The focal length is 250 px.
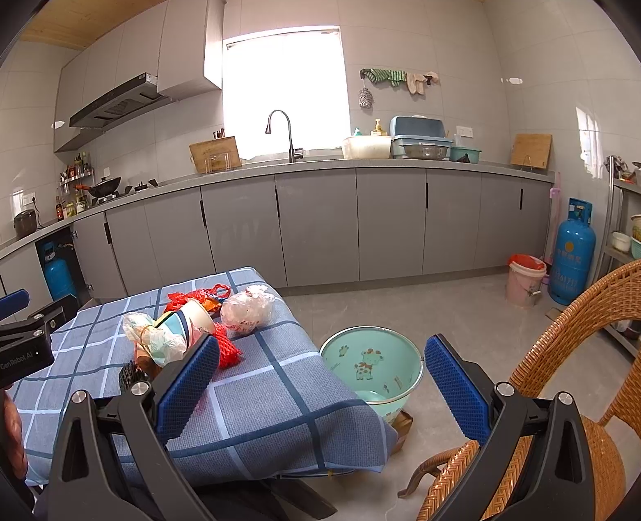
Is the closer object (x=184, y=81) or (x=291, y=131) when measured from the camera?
(x=184, y=81)

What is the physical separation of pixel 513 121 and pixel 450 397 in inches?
105.45

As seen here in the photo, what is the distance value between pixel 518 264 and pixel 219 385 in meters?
1.492

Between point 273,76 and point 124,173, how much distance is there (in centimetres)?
151.4

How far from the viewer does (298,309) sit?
1.410 m

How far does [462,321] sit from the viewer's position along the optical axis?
3.760 feet

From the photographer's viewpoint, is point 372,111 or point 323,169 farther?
point 372,111

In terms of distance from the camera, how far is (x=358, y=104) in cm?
160.4

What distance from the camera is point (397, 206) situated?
1336 millimetres

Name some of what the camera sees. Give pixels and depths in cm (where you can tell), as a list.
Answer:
- wicker chair (552, 344)
- blue gas cylinder (571, 251)
- mint green bucket (373, 371): 60.4 cm
- pink bin (524, 278): 107.8 cm

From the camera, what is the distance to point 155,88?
1219 millimetres

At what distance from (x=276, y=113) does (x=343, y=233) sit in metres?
0.928

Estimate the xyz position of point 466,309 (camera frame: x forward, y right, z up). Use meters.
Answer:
(1.235, 0.819, -0.271)

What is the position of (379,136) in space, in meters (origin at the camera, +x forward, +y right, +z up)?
(1.223, 0.318, 0.666)

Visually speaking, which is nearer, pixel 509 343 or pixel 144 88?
pixel 509 343

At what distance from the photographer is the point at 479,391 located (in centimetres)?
6.5

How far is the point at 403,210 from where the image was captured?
1.345 meters

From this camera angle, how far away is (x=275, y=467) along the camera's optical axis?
24.3cm
